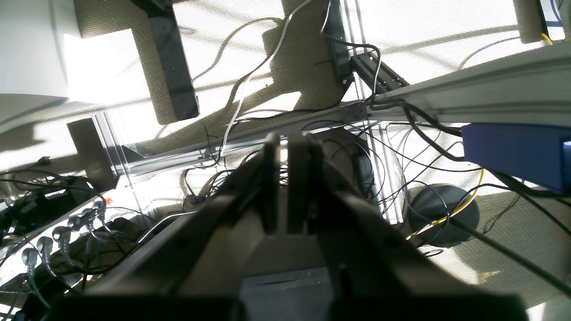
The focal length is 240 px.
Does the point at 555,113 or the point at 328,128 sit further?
the point at 328,128

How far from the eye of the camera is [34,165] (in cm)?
89.4

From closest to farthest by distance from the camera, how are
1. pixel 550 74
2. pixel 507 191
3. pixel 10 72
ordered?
1. pixel 550 74
2. pixel 10 72
3. pixel 507 191

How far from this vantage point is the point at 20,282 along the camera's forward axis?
529 mm

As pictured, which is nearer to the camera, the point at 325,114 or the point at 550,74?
the point at 550,74

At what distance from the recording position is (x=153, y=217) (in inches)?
34.40

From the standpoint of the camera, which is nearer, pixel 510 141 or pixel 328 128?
pixel 510 141

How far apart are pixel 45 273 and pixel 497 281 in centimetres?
141.2

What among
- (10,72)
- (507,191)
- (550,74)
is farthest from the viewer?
(507,191)

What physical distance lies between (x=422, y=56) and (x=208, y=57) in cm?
70.5

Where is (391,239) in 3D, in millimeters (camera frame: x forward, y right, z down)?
(63, 27, 20)

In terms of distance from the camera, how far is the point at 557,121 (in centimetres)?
17.9

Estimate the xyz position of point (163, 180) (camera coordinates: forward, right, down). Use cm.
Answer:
(88.1, -45.9, 6.5)

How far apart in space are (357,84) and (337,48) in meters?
0.122

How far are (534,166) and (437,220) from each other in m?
0.704

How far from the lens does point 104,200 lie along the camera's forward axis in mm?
624

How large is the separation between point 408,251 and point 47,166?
1.246m

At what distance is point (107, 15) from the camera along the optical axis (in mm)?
805

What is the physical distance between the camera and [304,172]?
97mm

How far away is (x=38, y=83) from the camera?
671mm

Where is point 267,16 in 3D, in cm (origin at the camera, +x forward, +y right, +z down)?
(77.2, -6.9, -46.8)

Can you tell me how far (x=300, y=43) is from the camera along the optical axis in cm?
77.5

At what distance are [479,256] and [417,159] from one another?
1.536 ft
